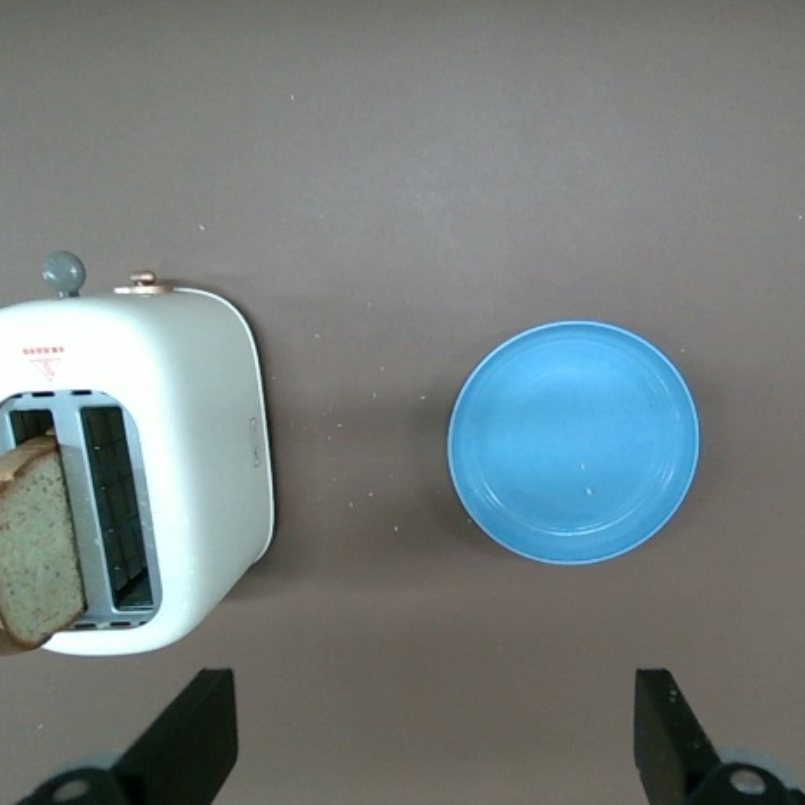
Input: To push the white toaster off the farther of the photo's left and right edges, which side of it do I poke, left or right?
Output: left
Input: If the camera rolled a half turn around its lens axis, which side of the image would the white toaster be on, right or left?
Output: right
